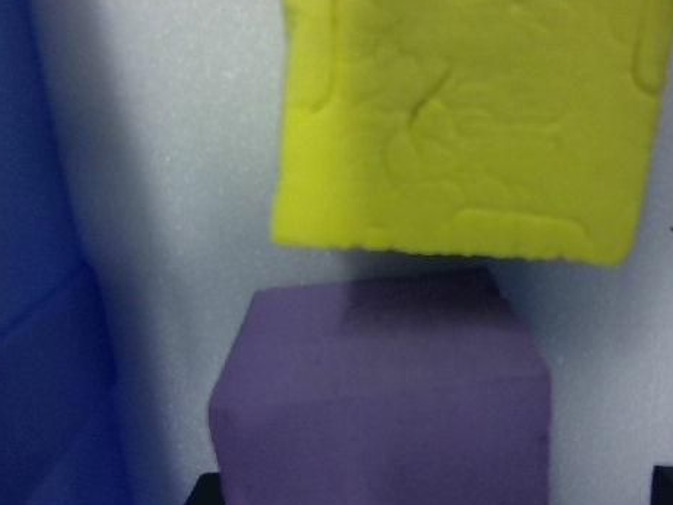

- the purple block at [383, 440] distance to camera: 116 millimeters
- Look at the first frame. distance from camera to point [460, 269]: 171 millimeters
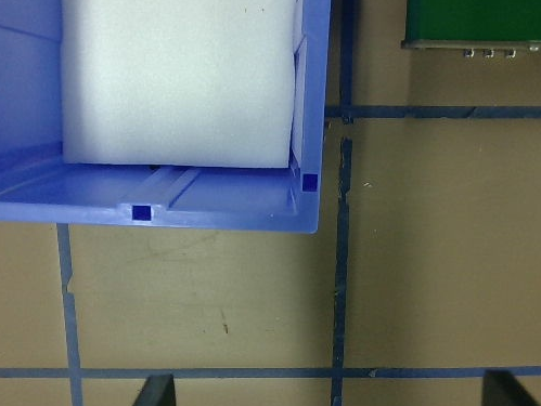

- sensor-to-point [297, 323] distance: 452 millimeters
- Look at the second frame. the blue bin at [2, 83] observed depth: 304 millimeters
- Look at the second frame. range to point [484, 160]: 415 millimeters
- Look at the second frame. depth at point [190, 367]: 465 millimeters
